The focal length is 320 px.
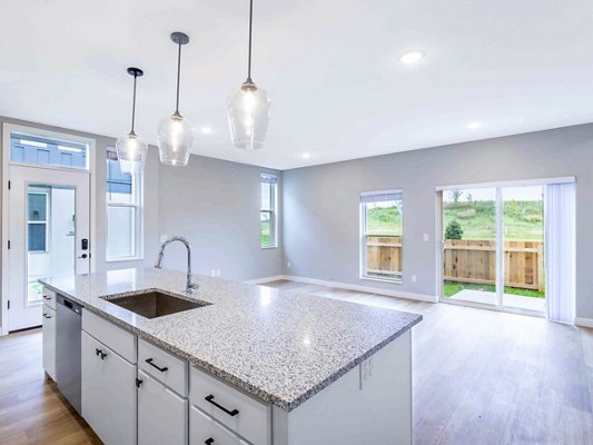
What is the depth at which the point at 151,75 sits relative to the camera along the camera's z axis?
2703 mm

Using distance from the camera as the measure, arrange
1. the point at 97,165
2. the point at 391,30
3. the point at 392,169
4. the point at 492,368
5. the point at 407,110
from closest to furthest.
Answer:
the point at 391,30 < the point at 492,368 < the point at 407,110 < the point at 97,165 < the point at 392,169

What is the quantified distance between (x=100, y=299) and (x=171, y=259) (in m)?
3.62

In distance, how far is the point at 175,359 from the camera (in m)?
1.25

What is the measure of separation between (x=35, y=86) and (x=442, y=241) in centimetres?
572

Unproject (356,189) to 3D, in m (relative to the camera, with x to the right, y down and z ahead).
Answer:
(1.17, -0.64, 6.39)

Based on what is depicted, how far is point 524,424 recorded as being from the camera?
88.1 inches

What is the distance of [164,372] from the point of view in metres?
1.30

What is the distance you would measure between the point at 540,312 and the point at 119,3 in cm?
585

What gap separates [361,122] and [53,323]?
3.76m

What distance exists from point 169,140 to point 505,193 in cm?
482

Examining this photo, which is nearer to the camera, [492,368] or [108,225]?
[492,368]

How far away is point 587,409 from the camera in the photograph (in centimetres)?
241

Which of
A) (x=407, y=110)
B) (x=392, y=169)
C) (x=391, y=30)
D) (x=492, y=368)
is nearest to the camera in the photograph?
(x=391, y=30)

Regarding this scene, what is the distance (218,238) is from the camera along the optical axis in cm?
621

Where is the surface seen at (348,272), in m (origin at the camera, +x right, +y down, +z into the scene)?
(1.03, 0.99, 6.48)

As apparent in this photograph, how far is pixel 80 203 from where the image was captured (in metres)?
4.25

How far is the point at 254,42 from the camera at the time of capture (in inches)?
88.7

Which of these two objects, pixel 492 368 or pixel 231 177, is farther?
pixel 231 177

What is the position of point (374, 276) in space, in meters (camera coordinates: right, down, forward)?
(1.49, 1.04, 6.27)

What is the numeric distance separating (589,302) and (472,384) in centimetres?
272

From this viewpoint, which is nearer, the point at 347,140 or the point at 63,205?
the point at 63,205

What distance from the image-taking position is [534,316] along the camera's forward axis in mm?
4670
